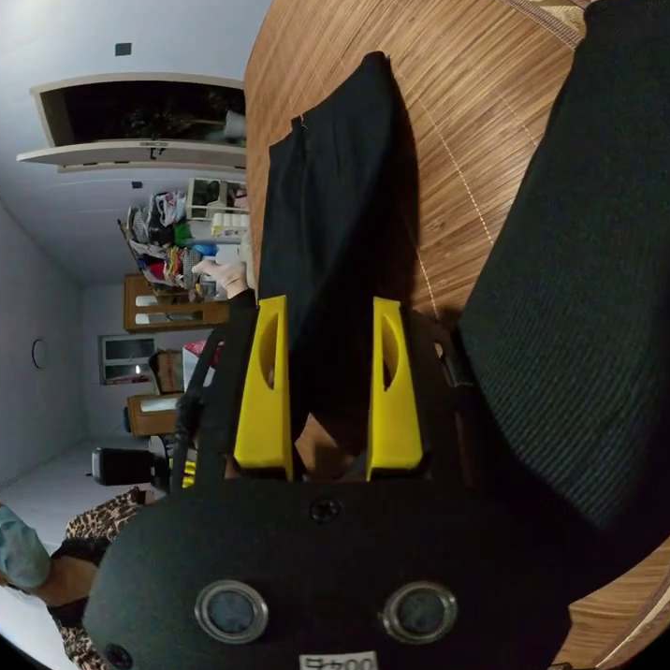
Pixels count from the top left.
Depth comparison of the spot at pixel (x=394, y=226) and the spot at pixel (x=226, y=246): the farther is the spot at pixel (x=226, y=246).
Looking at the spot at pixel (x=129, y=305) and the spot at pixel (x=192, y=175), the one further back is the spot at pixel (x=129, y=305).
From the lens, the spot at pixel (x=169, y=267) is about 341 centimetres away.
